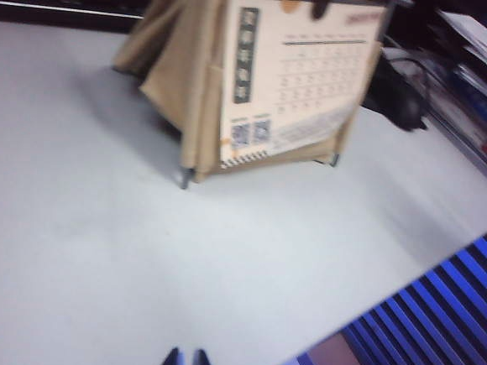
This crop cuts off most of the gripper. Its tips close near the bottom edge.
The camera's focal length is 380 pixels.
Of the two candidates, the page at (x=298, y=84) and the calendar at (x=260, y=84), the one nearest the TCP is the calendar.
